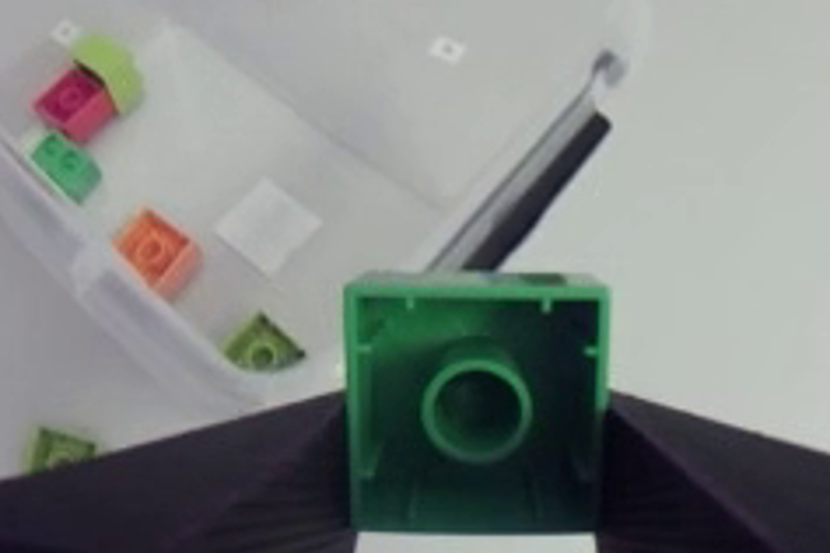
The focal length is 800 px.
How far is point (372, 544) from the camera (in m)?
0.317
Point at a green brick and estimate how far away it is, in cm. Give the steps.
Pixel: (474, 344)
Endpoints: (348, 402), (607, 402)
Apparent size = 607 - 348 = 259 px
Physical size: about 3.1 cm
Depth = focal length * physical size / apparent size = 800 * 3.1 / 259 = 9.6 cm
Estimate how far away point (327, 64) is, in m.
0.381
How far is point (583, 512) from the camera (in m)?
0.094
